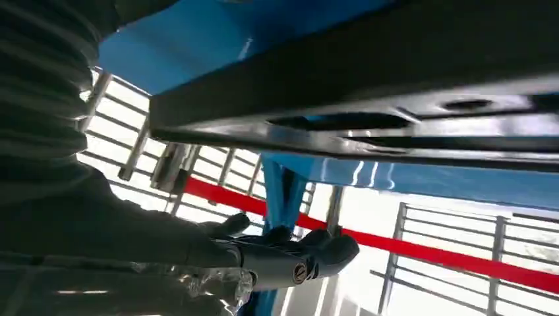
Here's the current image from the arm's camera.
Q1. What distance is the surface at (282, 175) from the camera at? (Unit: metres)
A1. roughly 0.468 m

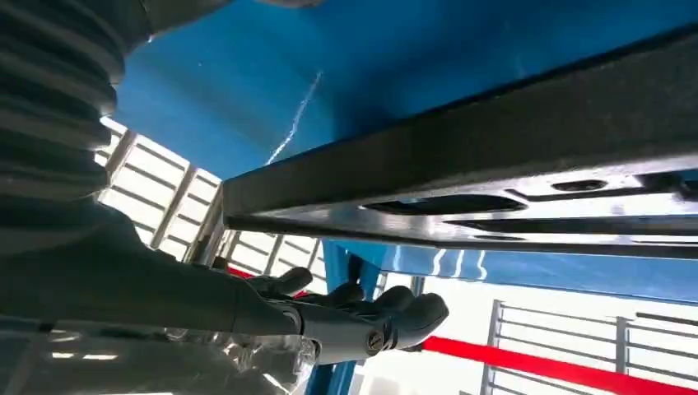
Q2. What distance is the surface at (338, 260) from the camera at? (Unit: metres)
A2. roughly 0.438 m

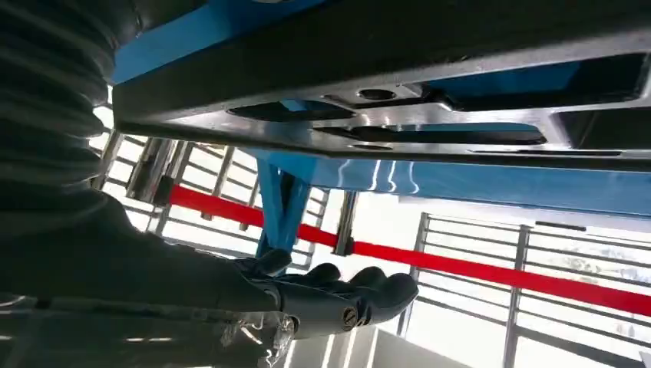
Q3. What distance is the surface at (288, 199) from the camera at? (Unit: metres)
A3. roughly 0.507 m

